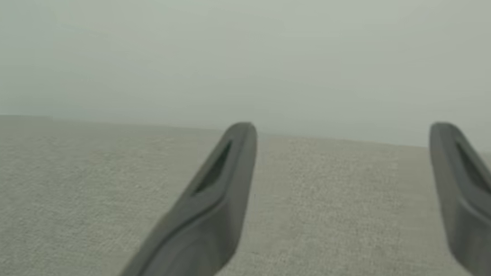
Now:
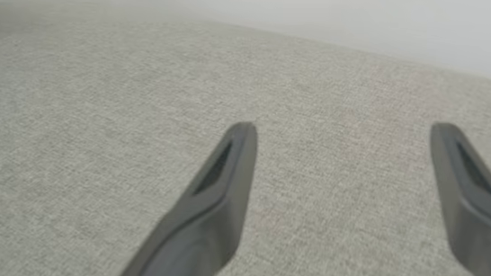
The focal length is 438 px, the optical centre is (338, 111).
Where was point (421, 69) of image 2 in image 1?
[290, 140]
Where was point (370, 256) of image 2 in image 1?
[249, 264]
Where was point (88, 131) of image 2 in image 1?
[40, 223]
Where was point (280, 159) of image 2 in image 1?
hidden
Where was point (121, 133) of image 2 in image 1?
[66, 220]
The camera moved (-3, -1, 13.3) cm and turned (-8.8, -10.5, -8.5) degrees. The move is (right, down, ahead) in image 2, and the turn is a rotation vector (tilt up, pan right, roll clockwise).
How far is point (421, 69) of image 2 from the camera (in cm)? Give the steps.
Match in image 1: (290, 140)
Lens distortion: small
Without the rotation = (290, 140) rotated by (8.8, 10.5, 8.5) degrees = (372, 71)
Parallax in x = 372 − 421 = -49 px
Pixels from centre = 372 − 338 = 34 px
Depth = (focal length × move right − pixels from centre × move ahead) / parallax = (438 × (-3) − 34 × 13.3) / (-49) = (-1314 − 452.2) / (-49) = -1766.2 / (-49) = 36.0 cm
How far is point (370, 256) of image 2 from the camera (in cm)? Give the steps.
Match in image 1: (249, 264)
Lens distortion: small
Without the rotation = (249, 264) rotated by (8.8, 10.5, 8.5) degrees = (317, 181)
Parallax in y = 181 − 256 = -75 px
Pixels from centre = 181 − 111 = 70 px
Depth = (focal length × move down − pixels from centre × move ahead) / parallax = (438 × (-1) − 70 × 13.3) / (-75) = (-438 − 931) / (-75) = -1369 / (-75) = 18.3 cm
